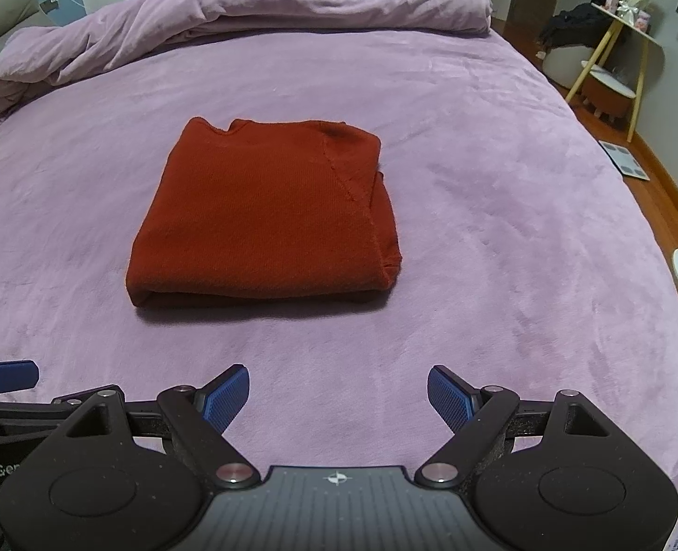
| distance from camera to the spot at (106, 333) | 11in |
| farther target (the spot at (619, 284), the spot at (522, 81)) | the spot at (522, 81) |
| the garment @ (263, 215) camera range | 11in |
